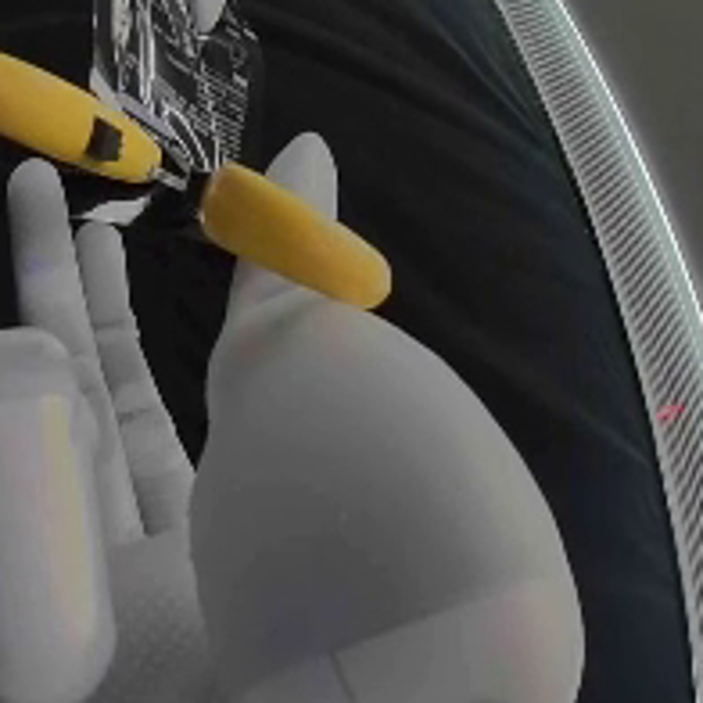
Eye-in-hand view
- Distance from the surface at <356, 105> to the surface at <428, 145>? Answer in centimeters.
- 20.1 centimeters
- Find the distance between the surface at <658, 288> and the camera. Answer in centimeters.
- 129.7 centimeters
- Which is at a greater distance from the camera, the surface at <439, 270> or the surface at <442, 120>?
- the surface at <442, 120>
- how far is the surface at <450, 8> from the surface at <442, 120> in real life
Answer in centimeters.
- 50.4 centimeters
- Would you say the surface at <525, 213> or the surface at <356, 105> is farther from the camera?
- the surface at <525, 213>
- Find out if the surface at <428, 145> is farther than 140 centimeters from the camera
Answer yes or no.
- no
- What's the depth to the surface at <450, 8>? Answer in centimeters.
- 141.4 centimeters
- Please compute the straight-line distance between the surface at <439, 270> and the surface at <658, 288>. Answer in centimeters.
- 79.8 centimeters
